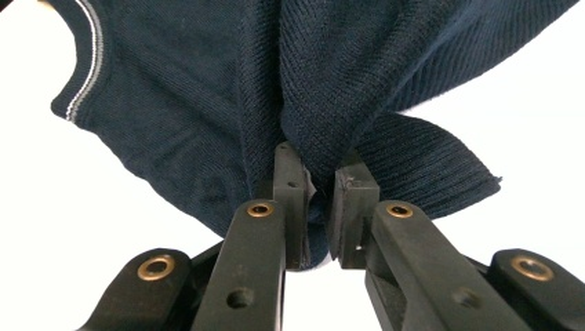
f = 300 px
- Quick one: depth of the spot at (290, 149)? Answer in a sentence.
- The camera's distance to the spot at (290, 149) comes out to 4.2 inches.
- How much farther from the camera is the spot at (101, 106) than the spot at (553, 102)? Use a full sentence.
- Along the optical axis, the spot at (101, 106) is offset behind the spot at (553, 102) by 1.8 inches.
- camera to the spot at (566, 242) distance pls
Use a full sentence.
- In this image, the depth of the spot at (566, 242) is roughly 5.1 inches.
